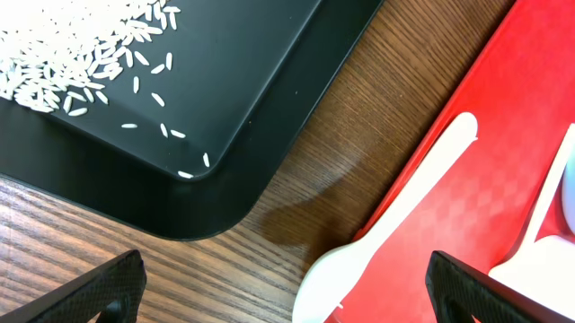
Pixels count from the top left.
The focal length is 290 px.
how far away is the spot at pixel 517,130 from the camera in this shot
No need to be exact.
20 cm.
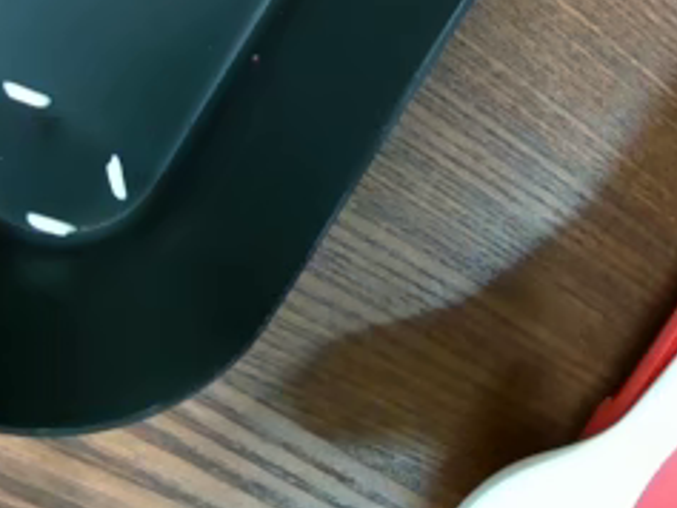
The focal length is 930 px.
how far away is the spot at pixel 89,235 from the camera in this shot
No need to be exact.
14 cm.
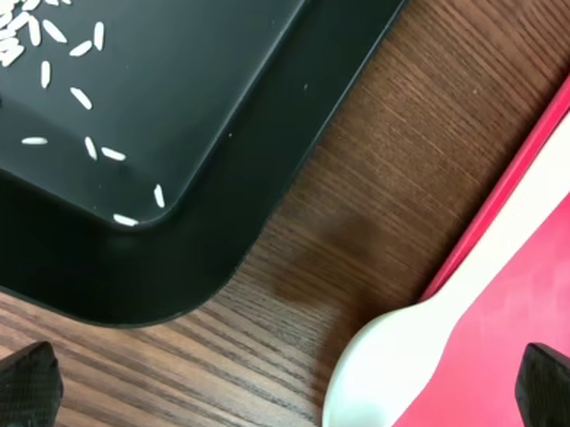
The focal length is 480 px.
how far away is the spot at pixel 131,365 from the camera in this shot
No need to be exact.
15 cm.
